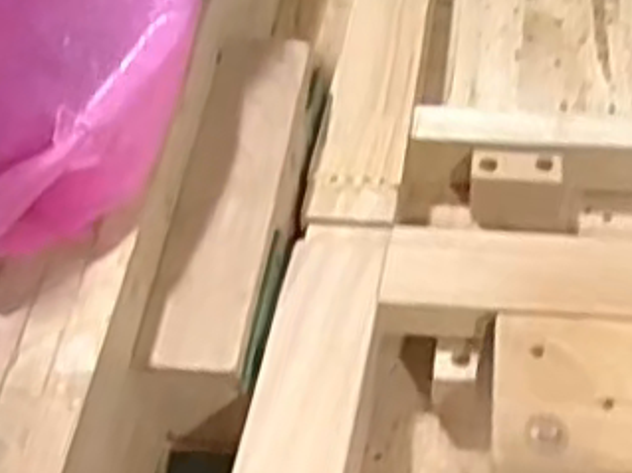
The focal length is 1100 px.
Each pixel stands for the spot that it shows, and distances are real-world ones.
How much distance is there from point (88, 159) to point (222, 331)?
0.319 ft

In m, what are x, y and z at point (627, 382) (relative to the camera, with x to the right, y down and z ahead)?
(0.138, 0.065, 0.485)

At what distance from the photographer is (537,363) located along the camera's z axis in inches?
19.58

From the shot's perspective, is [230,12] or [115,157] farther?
[230,12]

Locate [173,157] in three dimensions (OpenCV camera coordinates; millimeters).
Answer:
(-69, -38, 535)

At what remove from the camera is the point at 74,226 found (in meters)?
0.494

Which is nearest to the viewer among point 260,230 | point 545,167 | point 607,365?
point 607,365

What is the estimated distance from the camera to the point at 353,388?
485 millimetres

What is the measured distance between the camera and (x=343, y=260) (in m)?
0.553

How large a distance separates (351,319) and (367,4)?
246 millimetres

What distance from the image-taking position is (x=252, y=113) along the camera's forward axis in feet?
1.893

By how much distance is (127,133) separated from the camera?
1.626 feet

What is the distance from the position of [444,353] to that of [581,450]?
9.1 centimetres

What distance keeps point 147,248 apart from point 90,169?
0.048 metres

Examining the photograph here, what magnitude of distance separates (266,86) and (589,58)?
22.9 centimetres

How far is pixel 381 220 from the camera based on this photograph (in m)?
0.573

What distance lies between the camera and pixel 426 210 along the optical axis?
63.4cm

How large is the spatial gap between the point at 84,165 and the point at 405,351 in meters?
0.199

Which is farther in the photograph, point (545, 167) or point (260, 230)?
point (545, 167)

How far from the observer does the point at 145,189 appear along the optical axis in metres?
0.506

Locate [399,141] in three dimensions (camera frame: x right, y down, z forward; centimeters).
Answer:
(4.6, -5.3, 60.8)

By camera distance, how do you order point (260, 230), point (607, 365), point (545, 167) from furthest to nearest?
point (545, 167) → point (260, 230) → point (607, 365)
